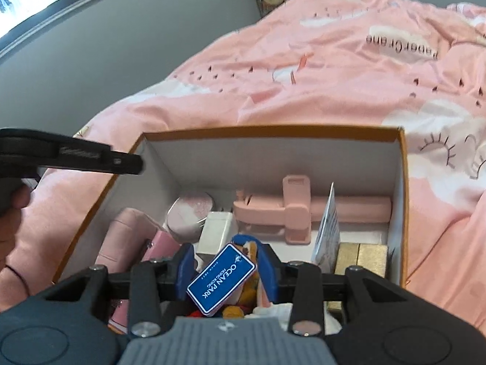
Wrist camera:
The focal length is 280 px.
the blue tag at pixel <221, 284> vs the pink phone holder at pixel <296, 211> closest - the blue tag
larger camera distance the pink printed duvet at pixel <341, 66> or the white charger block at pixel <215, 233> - the pink printed duvet
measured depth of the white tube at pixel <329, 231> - 18.3 centimeters
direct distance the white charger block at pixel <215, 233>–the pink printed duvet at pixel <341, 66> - 40.1 centimeters
